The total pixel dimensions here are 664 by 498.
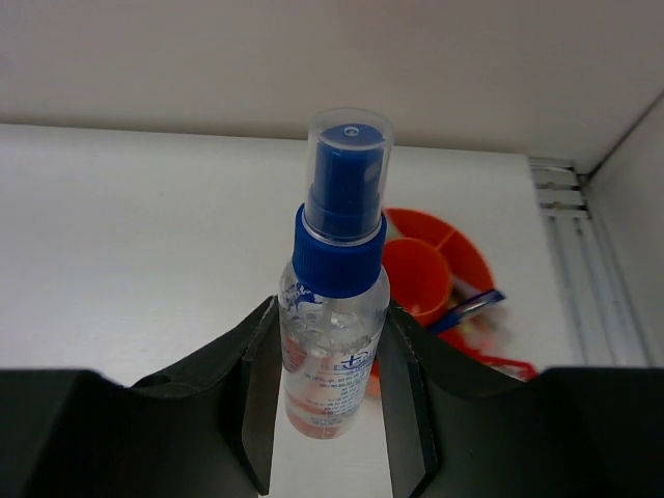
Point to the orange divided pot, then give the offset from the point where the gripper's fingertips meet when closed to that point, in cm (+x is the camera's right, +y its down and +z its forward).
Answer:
(417, 217), offset (7.7, -4.7, 20.4)

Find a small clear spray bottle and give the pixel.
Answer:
(337, 281)

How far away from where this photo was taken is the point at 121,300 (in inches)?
15.75

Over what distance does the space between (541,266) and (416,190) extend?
15.8 cm

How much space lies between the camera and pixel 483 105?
17.96 inches

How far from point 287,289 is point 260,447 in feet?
0.14

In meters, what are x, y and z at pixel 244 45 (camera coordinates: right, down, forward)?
(-0.083, -0.199, 0.399)

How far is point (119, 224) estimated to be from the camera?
1.443 ft

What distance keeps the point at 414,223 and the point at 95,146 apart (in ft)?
1.29

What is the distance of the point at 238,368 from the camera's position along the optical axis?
0.270ft

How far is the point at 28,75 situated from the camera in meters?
0.44

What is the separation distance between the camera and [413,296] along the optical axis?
31.8 centimetres

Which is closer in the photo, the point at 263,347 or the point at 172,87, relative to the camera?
the point at 263,347

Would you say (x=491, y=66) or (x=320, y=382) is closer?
(x=320, y=382)

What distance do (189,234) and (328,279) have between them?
14.27 inches

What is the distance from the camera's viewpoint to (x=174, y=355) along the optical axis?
378 millimetres

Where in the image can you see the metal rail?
(565, 260)

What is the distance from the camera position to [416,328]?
4.25 inches

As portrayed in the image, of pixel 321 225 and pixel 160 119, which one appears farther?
pixel 160 119

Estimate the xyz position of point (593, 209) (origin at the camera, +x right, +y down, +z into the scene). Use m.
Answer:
(0.332, -0.048, 0.506)
